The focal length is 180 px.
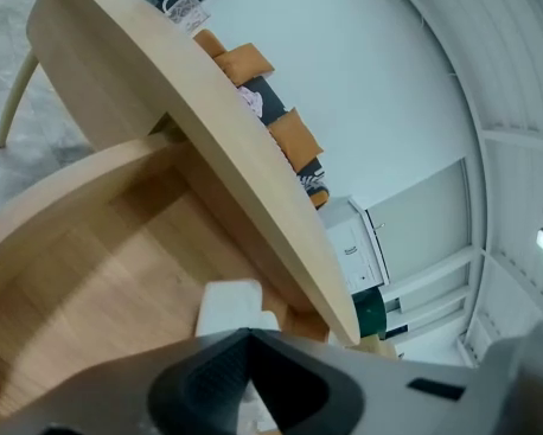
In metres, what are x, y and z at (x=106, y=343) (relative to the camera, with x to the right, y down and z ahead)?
(-0.123, 0.092, 0.080)

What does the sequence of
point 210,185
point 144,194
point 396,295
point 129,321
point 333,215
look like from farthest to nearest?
1. point 396,295
2. point 333,215
3. point 210,185
4. point 144,194
5. point 129,321

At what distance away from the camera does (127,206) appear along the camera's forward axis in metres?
0.141

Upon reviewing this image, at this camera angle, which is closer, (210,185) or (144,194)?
(144,194)

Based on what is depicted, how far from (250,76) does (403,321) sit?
441.9 cm

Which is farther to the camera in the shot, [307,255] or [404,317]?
[404,317]

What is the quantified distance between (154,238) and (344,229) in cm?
174.9

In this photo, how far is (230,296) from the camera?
0.431ft

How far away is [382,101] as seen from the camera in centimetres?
161.7

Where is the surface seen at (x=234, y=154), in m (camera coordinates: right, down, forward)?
(-0.027, -0.047, 0.129)

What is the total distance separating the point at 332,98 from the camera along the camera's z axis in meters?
1.679

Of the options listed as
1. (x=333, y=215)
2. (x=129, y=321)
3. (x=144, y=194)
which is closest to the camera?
(x=129, y=321)

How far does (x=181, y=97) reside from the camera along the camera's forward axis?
0.331 ft

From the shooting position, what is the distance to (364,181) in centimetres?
196.5

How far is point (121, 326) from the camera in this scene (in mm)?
96

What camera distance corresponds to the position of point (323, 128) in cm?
180.6

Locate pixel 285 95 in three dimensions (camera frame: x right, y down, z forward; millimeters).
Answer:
(163, -1265, 1713)

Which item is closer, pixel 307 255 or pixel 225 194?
pixel 307 255

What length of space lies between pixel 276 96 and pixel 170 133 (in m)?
1.955

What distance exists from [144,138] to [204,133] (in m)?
0.053

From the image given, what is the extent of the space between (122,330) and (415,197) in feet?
9.331

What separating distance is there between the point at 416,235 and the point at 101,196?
3123 mm

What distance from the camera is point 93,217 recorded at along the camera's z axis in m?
0.110
